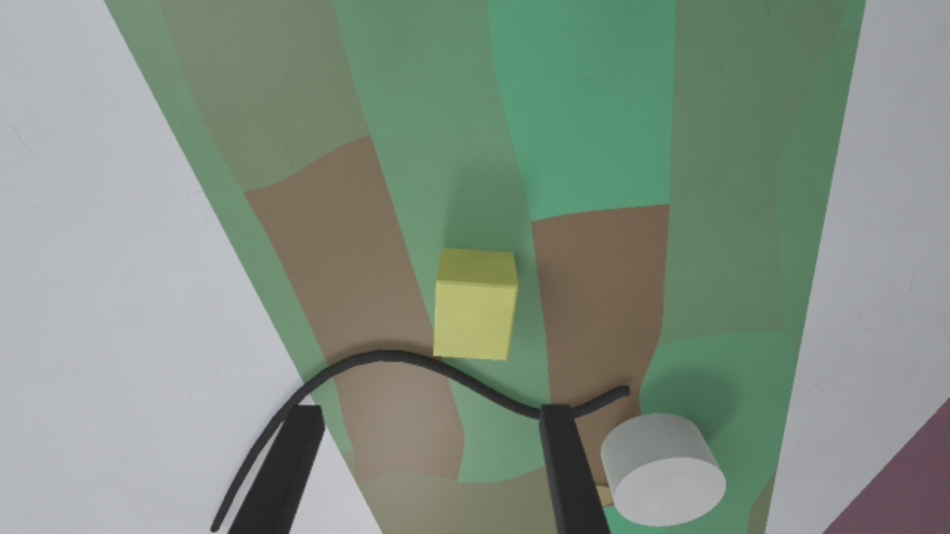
In the wrist view, how should the gripper be shifted to sit in line with the block? Answer in centimetres.

1.3 cm to the right and 1.0 cm up, roughly.

How far to the left or right of where the gripper is pointing is pixel [915, 135]? Answer in centimetres.

Estimate: 18.0 cm to the right.

Relative to my gripper, is the cap at [661, 470] on the left or the right?

For the cap at [661, 470], it's right.

Report fingertip-to-pixel [922, 22] range. Answer in centimetres.

It's 20.7 cm.

Measure how far pixel [817, 294] is from the gripper's fingertips. Answer in centimetres.

Approximately 18.4 cm.

In its own camera frame, must the tool tip rise or drop to point straight at the cap at [661, 470]?

Camera frame says down.

